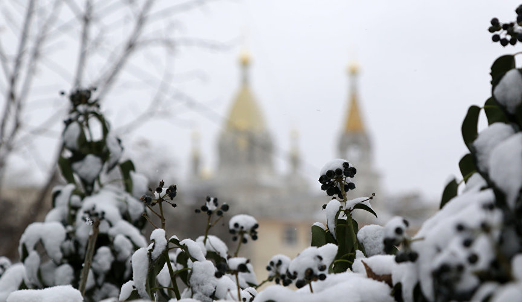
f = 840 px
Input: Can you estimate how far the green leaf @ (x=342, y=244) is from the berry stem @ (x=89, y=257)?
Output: It comes to 37.0 cm.
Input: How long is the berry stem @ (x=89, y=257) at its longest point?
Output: Estimated 11.0 cm.
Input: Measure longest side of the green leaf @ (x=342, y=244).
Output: It comes to about 6.7 cm.
